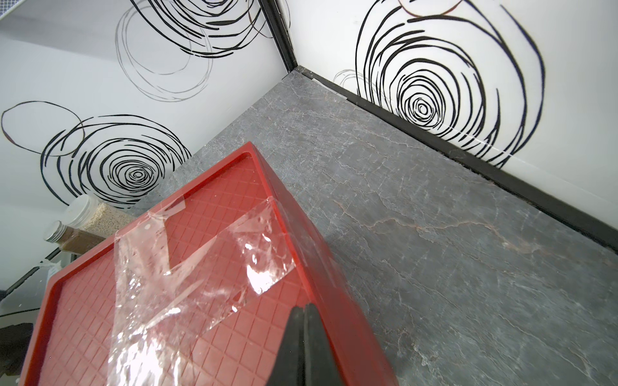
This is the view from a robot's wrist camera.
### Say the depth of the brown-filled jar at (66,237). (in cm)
Close to 44.9 centimetres.

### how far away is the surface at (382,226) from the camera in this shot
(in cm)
Roughly 33.0 centimetres from the viewpoint.

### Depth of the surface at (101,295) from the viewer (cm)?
14.9 centimetres or so.

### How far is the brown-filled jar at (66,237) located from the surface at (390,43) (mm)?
Just about 720 millimetres.

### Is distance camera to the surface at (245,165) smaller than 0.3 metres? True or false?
true

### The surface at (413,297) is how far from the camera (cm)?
I'd say 27.4 centimetres.

